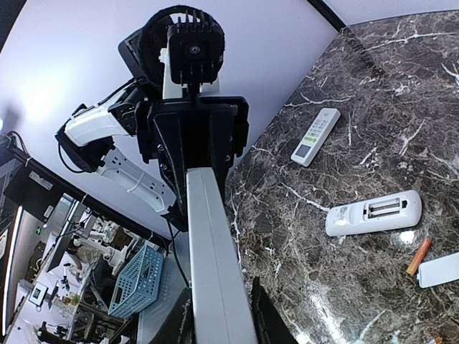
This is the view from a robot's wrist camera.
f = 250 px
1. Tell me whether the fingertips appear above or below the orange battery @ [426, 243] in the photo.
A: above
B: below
B: below
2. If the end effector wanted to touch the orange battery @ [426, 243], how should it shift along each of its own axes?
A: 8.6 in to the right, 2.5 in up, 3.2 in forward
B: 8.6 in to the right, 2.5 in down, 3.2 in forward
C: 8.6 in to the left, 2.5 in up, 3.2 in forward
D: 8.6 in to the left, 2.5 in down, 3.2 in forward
B: 8.6 in to the right, 2.5 in down, 3.2 in forward
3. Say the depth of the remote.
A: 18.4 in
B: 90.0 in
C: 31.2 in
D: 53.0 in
A: 18.4 in
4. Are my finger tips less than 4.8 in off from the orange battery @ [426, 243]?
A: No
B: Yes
A: No
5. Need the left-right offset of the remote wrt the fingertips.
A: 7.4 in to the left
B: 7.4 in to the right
B: 7.4 in to the right
